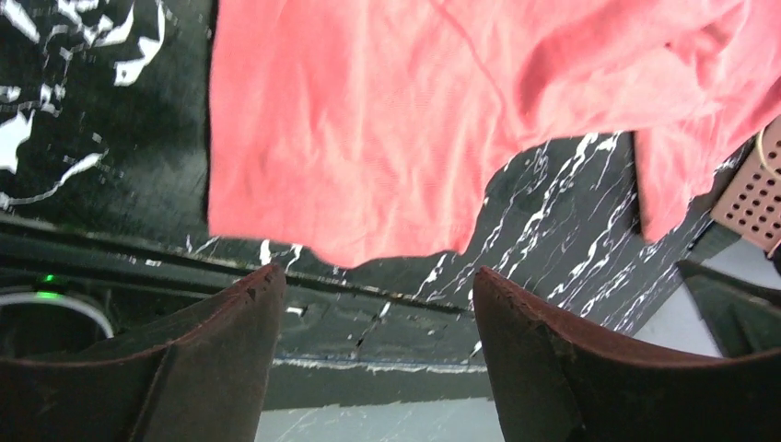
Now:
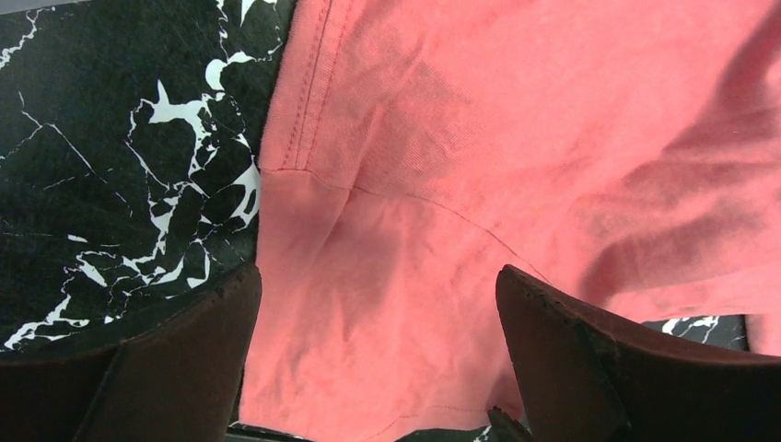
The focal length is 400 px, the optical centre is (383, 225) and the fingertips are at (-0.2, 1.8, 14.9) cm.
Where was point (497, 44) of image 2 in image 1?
out of view
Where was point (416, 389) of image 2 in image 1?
[380, 204]
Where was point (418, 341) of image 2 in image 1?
[380, 143]
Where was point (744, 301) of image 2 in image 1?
[637, 109]
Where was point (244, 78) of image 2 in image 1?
out of view
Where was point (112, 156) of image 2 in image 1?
out of view
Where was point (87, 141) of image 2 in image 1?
out of view
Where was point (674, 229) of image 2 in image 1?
[592, 14]
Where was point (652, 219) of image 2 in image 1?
[573, 8]
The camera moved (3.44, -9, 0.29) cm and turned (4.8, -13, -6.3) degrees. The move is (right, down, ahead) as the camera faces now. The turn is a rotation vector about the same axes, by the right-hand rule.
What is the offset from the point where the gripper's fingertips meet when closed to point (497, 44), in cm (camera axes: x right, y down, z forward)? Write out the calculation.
In image 1: out of view, so can't triangulate
Depth by eye ≈ 14.9 cm
Right of the camera = (x - centre x) * depth / focal length = (497 - 383) * 14.9 / 400 = 4.2 cm
Down from the camera = (y - centre y) * depth / focal length = (44 - 225) * 14.9 / 400 = -6.7 cm
Offset = (right, down, depth) - fingertips = (4.2, -6.7, 14.9) - (-0.2, 1.8, 14.9) = (4.4, -8.5, 0.0) cm
Would closing now pinch that exact spot? no
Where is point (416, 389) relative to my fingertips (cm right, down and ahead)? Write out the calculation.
In image 1: (380, 204)
Lens distortion: small
Corrected for the turn = (380, 204) rotated by (-4.8, 13, 6.3) degrees = (473, 242)
Parallax in y = 242 - 389 = -147 px
Pixels from centre = 242 - 225 = 17 px
Depth = (focal length * move down - pixels from centre * move ahead) / parallax = (400 * (-9) - 17 * 0.29) / (-147) = (-3600 - 4.93) / (-147) = -3604.93 / (-147) = 24.5 cm
Right of the camera ≈ 2.1 cm
Down from the camera ≈ 10.2 cm
Offset = (right, down, depth) - fingertips = (2.1, 10.2, 24.5) - (-0.2, 1.8, 14.9) = (2.3, 8.4, 9.6) cm
Would closing now pinch that exact spot? no
